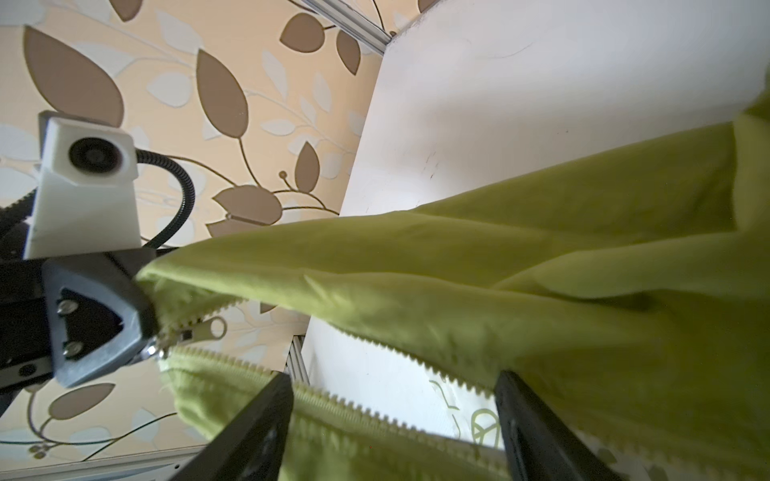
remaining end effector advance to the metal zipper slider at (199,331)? roughly 1.8 inches
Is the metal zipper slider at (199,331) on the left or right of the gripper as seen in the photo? left
